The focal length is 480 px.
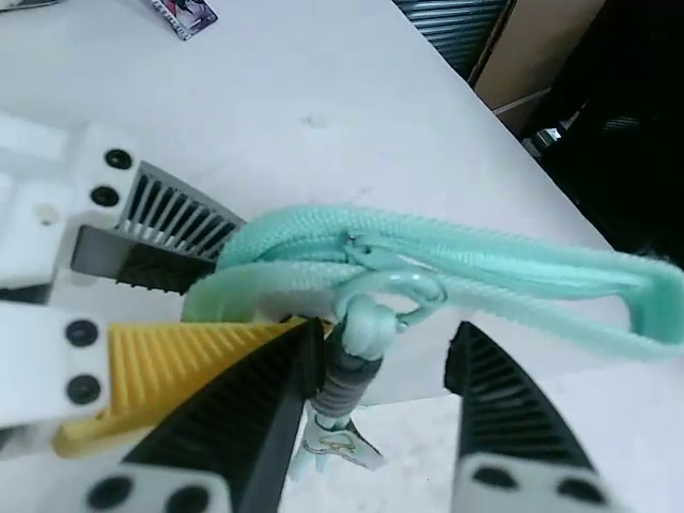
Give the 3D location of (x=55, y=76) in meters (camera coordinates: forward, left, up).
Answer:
(0.342, 0.211, 0.128)

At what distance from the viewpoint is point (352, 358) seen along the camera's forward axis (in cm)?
12.4

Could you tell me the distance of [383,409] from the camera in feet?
0.975

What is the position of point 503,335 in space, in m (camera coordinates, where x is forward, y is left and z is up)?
(0.351, -0.110, -0.057)

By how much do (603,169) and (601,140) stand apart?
3.7cm

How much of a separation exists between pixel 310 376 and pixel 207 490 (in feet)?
0.162

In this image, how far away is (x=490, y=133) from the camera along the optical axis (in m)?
0.455

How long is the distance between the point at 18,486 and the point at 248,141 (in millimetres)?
254

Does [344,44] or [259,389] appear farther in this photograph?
[344,44]

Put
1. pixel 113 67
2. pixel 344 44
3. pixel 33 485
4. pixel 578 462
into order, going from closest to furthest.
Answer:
pixel 578 462, pixel 33 485, pixel 113 67, pixel 344 44

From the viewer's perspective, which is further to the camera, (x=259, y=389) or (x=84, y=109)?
(x=84, y=109)

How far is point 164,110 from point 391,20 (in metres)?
0.263

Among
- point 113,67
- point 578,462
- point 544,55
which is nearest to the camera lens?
point 578,462

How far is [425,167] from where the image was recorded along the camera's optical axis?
0.409 metres

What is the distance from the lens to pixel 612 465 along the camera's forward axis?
1.070 ft

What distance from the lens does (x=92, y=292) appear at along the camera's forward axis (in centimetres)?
28.7

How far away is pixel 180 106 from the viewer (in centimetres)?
36.3

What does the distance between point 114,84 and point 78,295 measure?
16.4 cm

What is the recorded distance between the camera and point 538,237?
0.408m

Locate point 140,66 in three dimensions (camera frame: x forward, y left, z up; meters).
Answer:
(0.369, 0.162, 0.145)

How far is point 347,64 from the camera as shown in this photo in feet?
1.453

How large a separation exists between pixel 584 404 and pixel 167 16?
444 millimetres

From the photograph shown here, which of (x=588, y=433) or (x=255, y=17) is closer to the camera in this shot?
(x=588, y=433)
